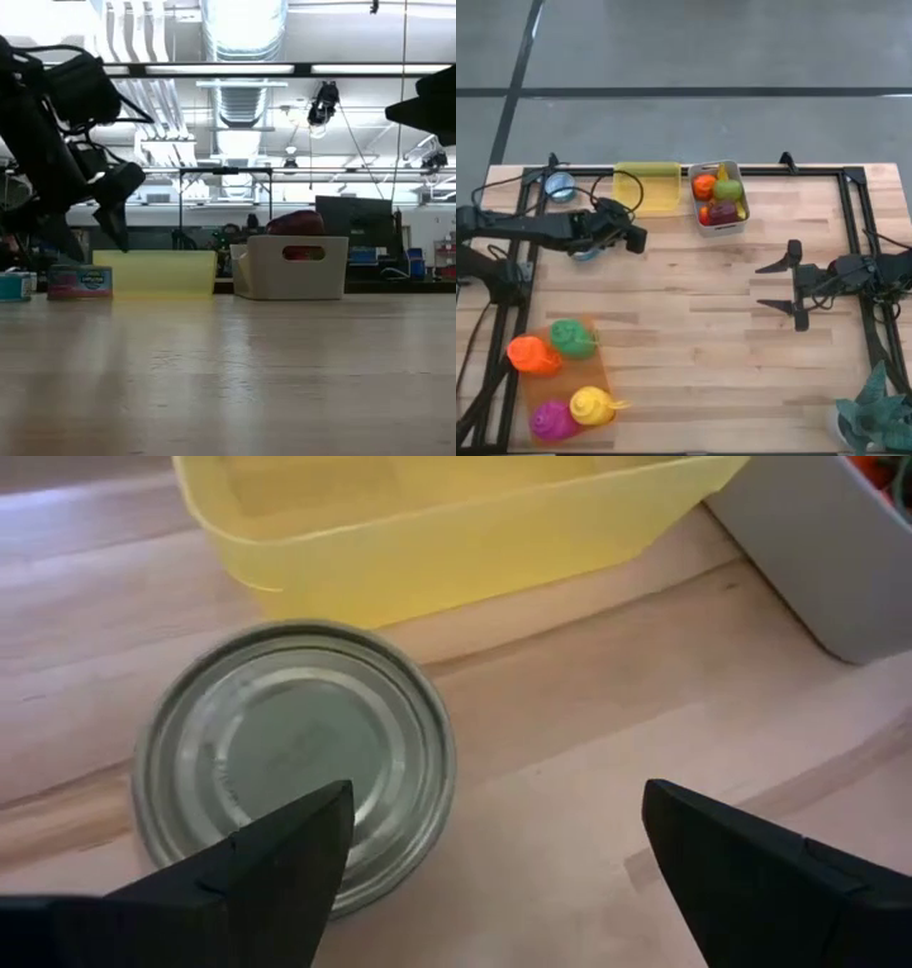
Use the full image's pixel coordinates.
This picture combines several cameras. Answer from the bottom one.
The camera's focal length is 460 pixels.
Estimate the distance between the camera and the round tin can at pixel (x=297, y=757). Roughly 116 millimetres from the viewpoint.
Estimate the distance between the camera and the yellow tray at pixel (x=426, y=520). Roughly 120 millimetres from the viewpoint.
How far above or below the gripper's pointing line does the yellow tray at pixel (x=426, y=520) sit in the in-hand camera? That's 62 millimetres up, gripper frame.
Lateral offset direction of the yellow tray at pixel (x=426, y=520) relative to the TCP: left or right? For the yellow tray at pixel (x=426, y=520), it's left.
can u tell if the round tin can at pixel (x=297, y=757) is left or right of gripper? Left!
